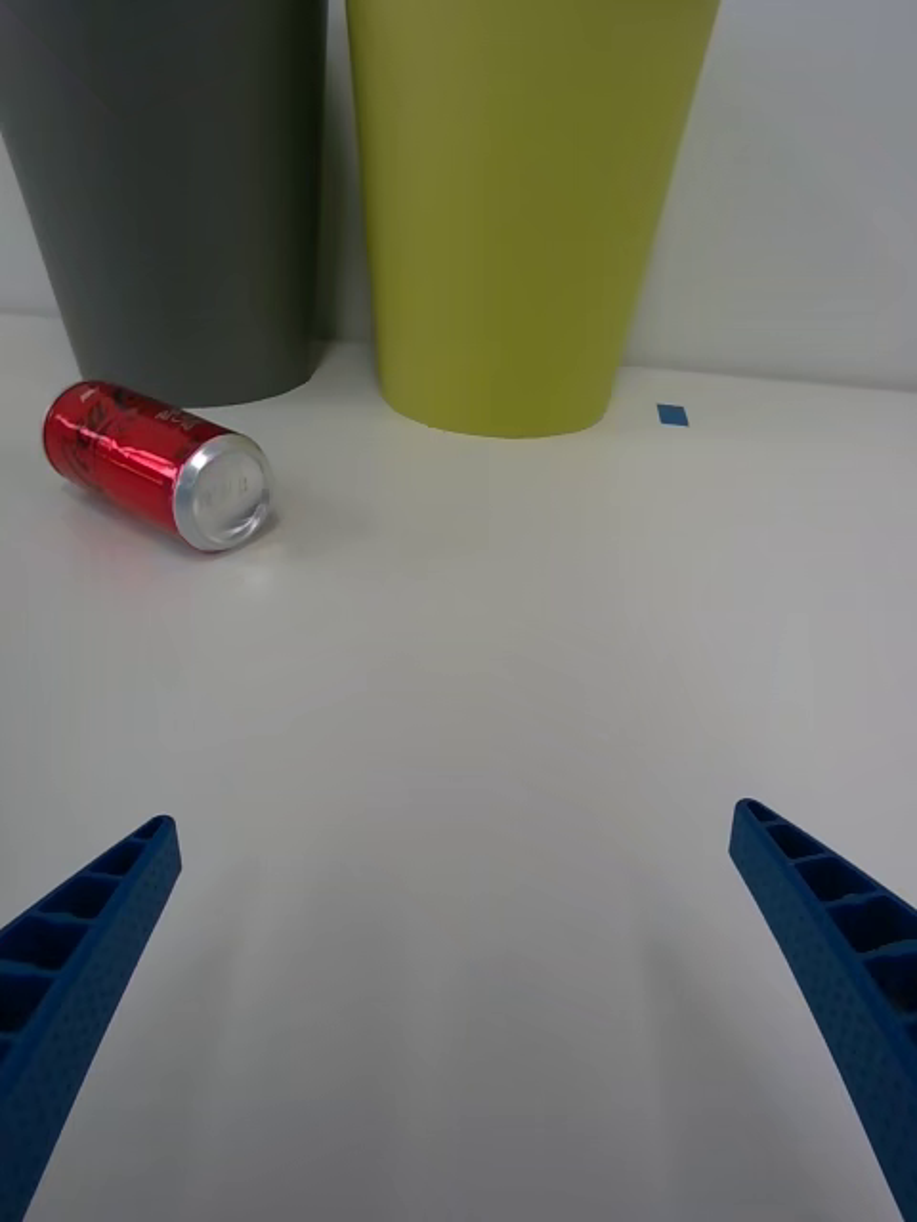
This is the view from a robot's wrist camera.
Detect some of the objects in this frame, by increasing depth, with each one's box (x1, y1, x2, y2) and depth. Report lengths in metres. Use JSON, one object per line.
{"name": "red soda can", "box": [44, 382, 271, 552], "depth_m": 0.301}
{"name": "yellow-green bin", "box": [348, 0, 718, 437], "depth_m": 0.356}
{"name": "dark gray bin", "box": [0, 0, 327, 407], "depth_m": 0.377}

